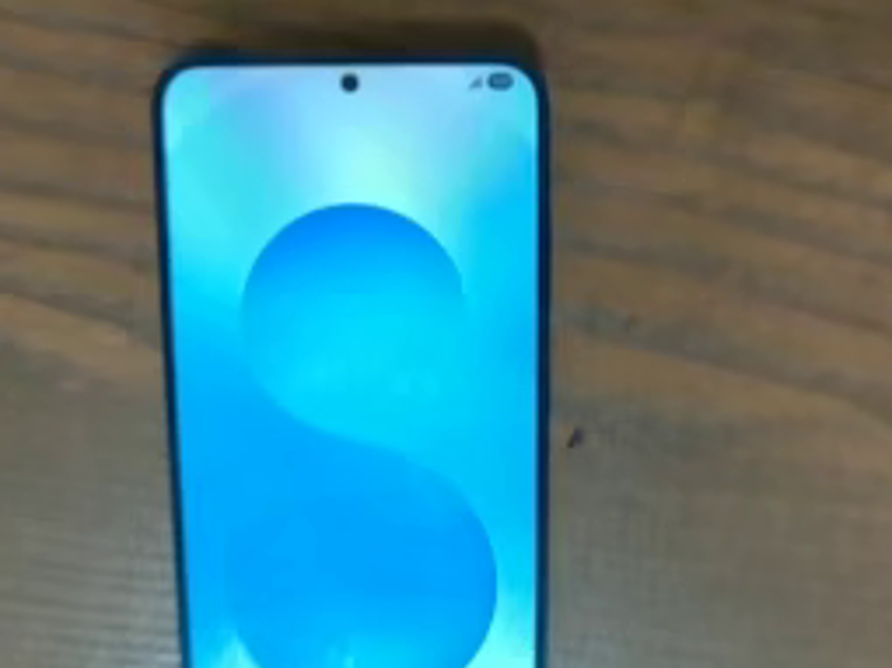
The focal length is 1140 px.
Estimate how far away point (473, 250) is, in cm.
21.7
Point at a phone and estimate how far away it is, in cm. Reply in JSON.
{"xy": [348, 166], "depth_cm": 21.4}
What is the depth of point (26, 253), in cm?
22.3
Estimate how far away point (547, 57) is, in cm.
22.0
